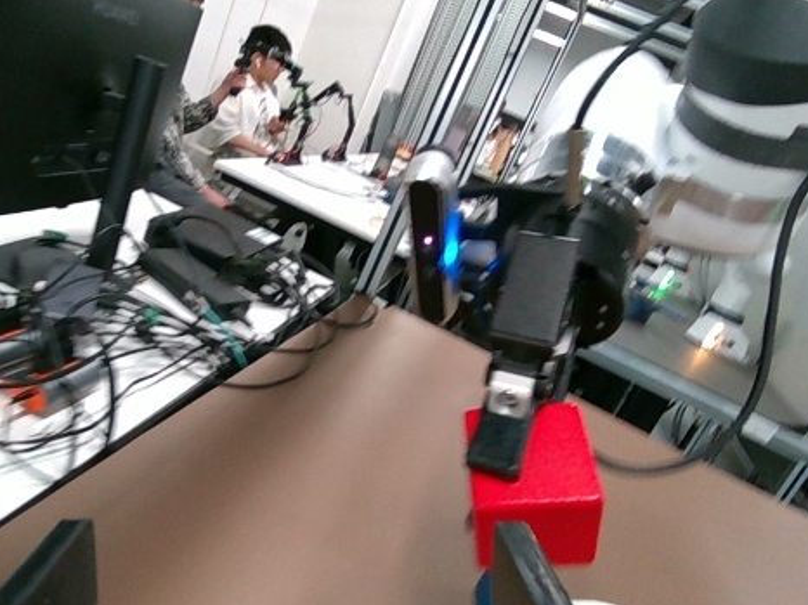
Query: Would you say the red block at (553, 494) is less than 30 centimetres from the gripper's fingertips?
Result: yes
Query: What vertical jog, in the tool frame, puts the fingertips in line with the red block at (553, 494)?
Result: down: 5.2 centimetres
